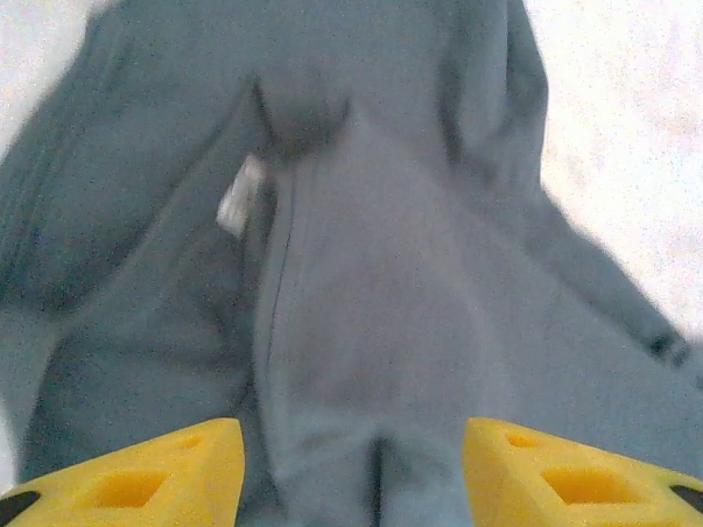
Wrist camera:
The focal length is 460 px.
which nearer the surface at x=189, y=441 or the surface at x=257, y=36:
The surface at x=189, y=441
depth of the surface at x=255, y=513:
20.6 cm
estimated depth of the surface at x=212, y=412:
20.1 cm
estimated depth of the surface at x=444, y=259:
23.5 cm
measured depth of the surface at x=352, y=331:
21.3 cm
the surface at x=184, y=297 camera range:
19.5 cm
